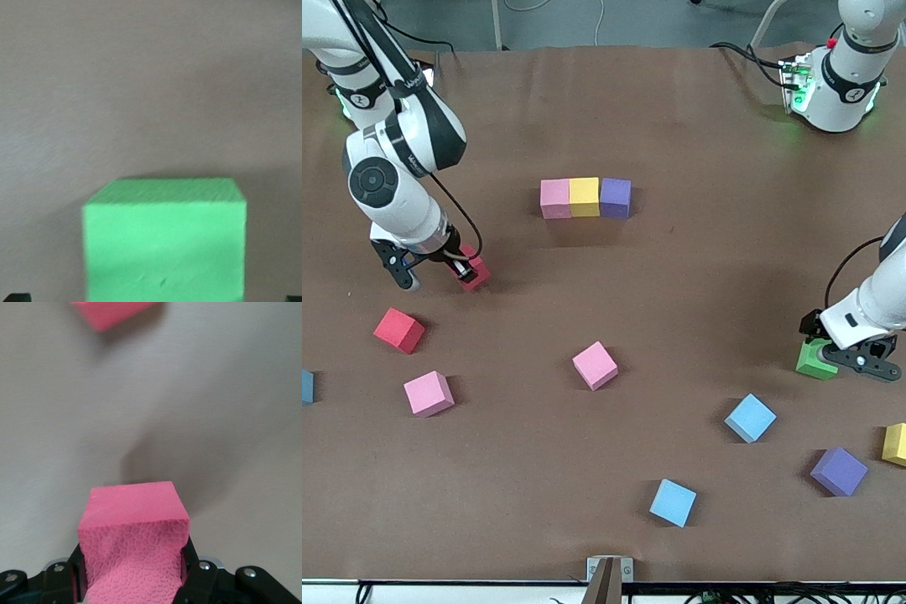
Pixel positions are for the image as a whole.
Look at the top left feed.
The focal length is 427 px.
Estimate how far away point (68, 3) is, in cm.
20.9
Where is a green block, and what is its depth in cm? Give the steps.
Location: (165, 269)
Edge pixels: (86, 270), (244, 270)
Size in the image = 244 - 86 = 158 px
Real size: about 5.9 cm
Distance = focal length * real size / size in the image = 427 * 5.9 / 158 = 15.9 cm
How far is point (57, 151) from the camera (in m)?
0.216
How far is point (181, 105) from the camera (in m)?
0.213
